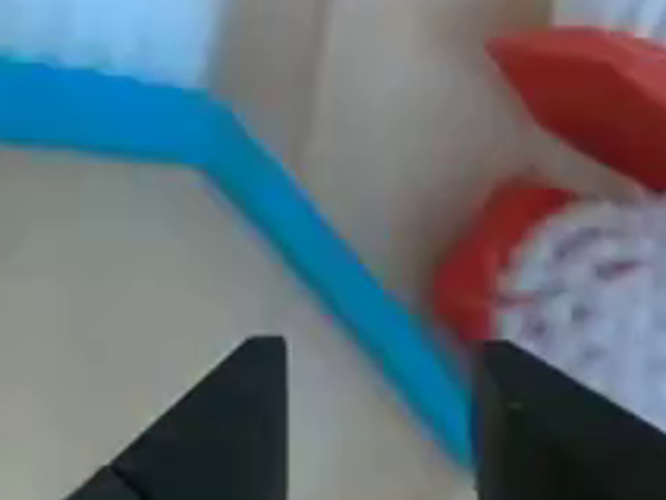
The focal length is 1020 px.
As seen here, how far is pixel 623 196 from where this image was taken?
18.5 cm

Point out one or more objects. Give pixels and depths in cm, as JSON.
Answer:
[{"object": "thin blue long-handled brush", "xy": [102, 80], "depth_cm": 14.8}]

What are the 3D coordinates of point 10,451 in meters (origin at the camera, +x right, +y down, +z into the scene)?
(-0.055, 0.034, 0.172)

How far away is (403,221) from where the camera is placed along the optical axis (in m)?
0.18

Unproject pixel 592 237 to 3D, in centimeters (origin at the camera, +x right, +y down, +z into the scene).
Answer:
(3.9, -0.2, 15.9)

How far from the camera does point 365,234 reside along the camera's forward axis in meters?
0.18

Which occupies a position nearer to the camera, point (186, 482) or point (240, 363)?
point (186, 482)

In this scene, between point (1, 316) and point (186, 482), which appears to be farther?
point (1, 316)

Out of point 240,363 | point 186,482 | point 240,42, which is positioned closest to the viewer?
point 186,482

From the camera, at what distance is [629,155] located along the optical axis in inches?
6.58

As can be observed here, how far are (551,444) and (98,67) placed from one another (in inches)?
3.74

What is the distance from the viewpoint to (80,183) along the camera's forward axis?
158 mm

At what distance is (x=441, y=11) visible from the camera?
16.7cm

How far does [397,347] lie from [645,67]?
62 mm

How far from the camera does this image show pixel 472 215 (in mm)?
182

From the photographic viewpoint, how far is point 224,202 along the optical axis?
0.17m

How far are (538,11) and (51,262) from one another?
91 mm
